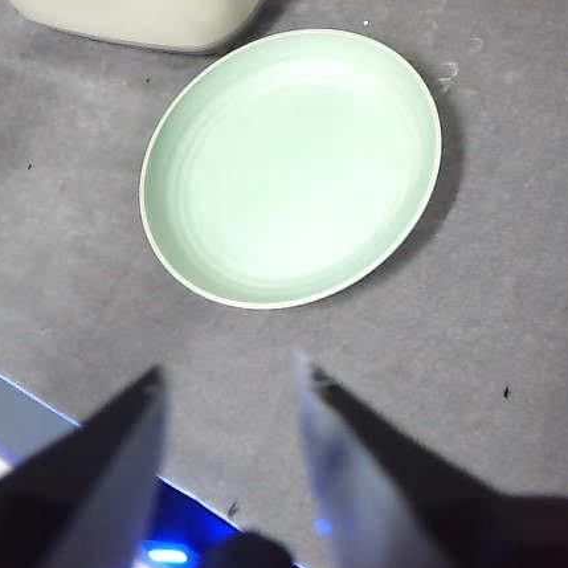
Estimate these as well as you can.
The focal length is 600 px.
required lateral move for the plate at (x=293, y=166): right
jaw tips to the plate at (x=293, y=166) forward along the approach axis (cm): 27.4
